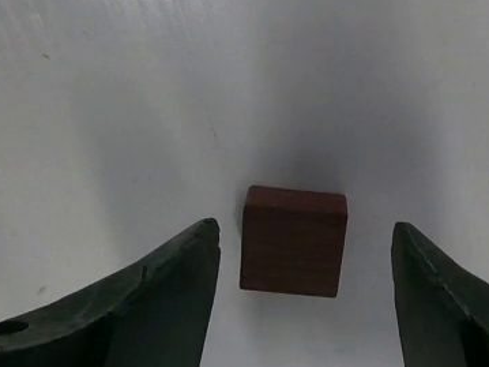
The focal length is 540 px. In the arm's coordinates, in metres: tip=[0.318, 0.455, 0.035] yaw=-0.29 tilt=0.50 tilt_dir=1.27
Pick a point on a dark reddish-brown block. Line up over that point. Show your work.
Dark reddish-brown block: at (292, 227)
Spot straight below the gripper: (304, 224)
Offset right in the image ≈ -0.004 m
Offset up in the image ≈ -0.001 m
Image right, in the arm's axes = (cos(yaw), sin(yaw)) = (cos(-0.29), sin(-0.29)) = (0.958, -0.286)
Image up, in the arm's axes = (-sin(yaw), cos(yaw)) = (0.286, 0.958)
Move = offset right · image right + offset up · image up = -0.004 · (0.958, -0.286) + (-0.001) · (0.286, 0.958) = (-0.004, 0.000) m
Target = tip + move = (0.318, 0.455) + (-0.004, 0.000) = (0.314, 0.455) m
Distance to move = √((-0.004)² + 0.000²) = 0.004 m
Already lined up (within 0.02 m)? 0.004 < 0.02, so yes
